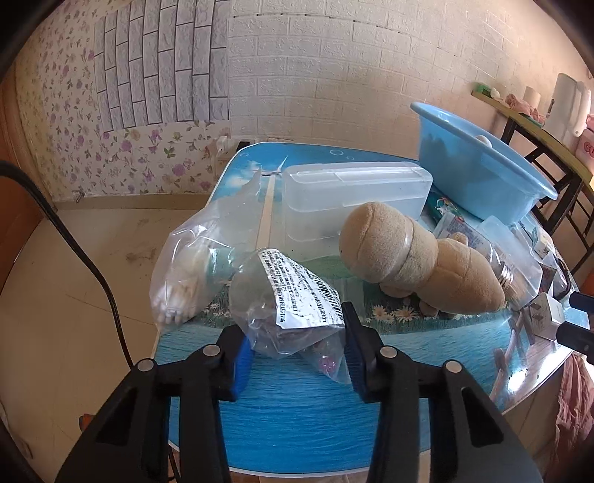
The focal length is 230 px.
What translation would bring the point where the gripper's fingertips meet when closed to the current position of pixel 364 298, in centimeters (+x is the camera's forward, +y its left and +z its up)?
(1.2, -4.3, 0.2)

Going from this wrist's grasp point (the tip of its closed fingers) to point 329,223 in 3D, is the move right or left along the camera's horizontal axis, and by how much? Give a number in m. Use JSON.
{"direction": "right", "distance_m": 0.019}

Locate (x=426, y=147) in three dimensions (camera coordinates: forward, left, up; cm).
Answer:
(24.3, -16.6, 13.1)

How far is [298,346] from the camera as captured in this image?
87mm

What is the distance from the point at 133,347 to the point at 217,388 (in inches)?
31.10

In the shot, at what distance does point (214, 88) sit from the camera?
60.7 centimetres

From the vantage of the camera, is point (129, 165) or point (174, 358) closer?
point (174, 358)

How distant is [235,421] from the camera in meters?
0.087

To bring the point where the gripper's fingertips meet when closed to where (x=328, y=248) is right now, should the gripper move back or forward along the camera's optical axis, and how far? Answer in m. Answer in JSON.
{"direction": "forward", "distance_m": 0.025}

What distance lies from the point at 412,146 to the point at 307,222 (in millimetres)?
831

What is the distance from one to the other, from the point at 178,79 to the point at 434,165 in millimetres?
842

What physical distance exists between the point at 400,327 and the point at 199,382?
0.388 feet

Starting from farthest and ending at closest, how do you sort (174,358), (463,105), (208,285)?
(463,105) → (208,285) → (174,358)

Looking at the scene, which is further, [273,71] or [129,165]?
[129,165]

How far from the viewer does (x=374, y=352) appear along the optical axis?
7.6 cm

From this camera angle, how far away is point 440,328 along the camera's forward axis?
12.7cm

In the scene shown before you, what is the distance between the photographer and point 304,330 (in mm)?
83

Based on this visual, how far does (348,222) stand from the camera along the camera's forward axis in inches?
4.75

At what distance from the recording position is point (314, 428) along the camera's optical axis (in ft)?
0.285

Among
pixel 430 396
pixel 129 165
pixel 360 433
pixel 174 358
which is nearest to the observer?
pixel 430 396

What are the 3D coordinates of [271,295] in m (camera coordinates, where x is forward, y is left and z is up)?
(0.085, 0.010, -0.018)

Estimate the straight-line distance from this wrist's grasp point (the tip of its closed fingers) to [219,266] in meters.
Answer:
0.056

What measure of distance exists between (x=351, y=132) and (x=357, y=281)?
737 millimetres

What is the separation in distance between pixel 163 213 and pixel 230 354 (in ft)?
3.716

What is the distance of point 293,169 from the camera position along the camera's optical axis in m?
0.129

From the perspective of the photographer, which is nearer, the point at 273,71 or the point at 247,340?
the point at 247,340

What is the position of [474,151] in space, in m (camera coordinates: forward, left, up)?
(0.164, -0.177, 0.098)
